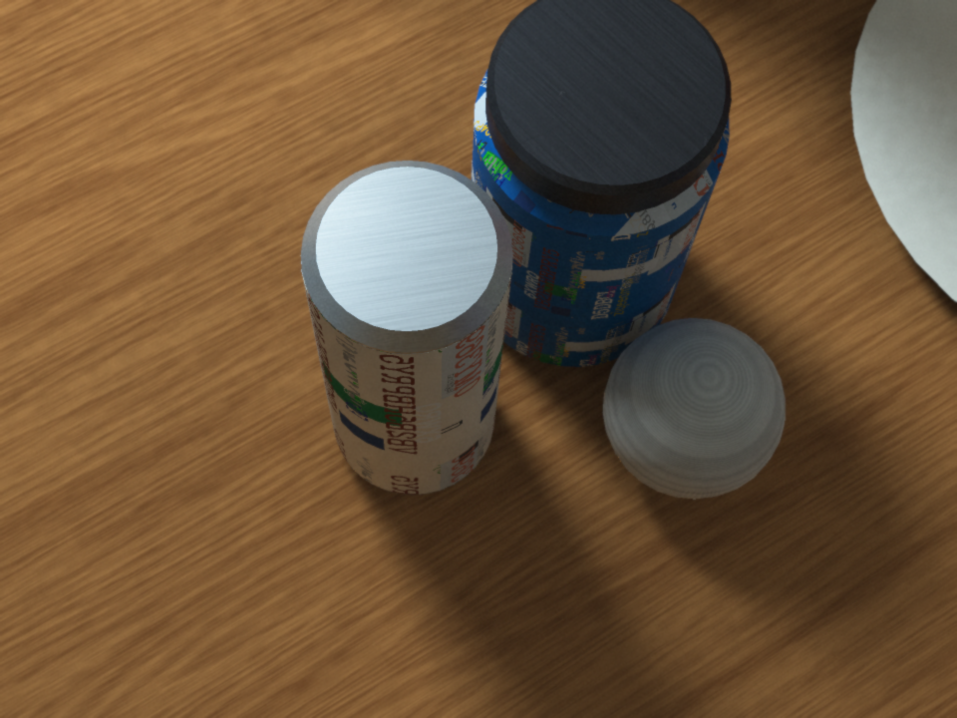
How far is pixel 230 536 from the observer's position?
18.62 inches

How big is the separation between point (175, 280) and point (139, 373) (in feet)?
0.116

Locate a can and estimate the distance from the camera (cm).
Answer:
(409, 320), 35.7 cm

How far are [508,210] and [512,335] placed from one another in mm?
81

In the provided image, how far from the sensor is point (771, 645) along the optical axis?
18.31 inches

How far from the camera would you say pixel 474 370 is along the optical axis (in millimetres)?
388

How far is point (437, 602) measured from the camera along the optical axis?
18.39 inches

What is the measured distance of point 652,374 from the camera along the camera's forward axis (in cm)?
44.2

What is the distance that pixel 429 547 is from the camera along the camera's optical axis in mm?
473

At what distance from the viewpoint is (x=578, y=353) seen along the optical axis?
480mm

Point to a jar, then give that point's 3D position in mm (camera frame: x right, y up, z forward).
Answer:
(599, 167), at (32, 50, 383)

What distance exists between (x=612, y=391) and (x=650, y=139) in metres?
0.096

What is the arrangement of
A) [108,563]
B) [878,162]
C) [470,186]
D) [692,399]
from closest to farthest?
[470,186] → [692,399] → [108,563] → [878,162]

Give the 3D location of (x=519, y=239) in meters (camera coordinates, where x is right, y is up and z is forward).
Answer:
(0.012, 0.034, 0.418)

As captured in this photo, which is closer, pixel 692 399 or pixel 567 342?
pixel 692 399

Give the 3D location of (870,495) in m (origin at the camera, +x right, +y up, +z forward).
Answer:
(0.129, -0.045, 0.484)

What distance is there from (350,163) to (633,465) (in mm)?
156

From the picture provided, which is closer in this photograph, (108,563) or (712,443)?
(712,443)

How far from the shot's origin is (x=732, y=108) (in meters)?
0.536
